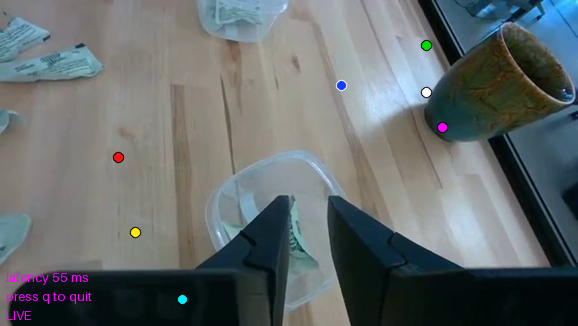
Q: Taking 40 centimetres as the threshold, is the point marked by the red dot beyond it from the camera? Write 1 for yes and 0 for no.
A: 0
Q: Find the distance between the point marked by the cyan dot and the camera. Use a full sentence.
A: The range from the camera to the point marked by the cyan dot is 3.7 centimetres.
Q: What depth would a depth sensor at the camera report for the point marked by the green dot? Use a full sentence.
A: The z-distance from the camera to the point marked by the green dot is 44.2 centimetres.
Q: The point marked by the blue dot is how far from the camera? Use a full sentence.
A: From the viewpoint of this photo, the point marked by the blue dot is 32.6 centimetres away.
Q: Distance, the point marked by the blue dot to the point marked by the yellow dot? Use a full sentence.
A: From the point marked by the blue dot to the point marked by the yellow dot it is 24.6 centimetres.
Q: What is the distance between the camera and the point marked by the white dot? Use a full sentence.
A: The scene depth at the point marked by the white dot is 38.6 centimetres.
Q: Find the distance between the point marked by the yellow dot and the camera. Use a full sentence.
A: In camera coordinates, the point marked by the yellow dot has a depth of 18.6 centimetres.
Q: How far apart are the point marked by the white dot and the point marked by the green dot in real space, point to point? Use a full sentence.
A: A string stretched from the point marked by the white dot to the point marked by the green dot would measure 10.5 centimetres.
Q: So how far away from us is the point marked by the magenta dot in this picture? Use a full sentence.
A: The point marked by the magenta dot is at a depth of 33.8 centimetres.
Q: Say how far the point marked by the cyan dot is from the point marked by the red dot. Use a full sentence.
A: The direct distance between the point marked by the cyan dot and the point marked by the red dot works out to 19.5 centimetres.
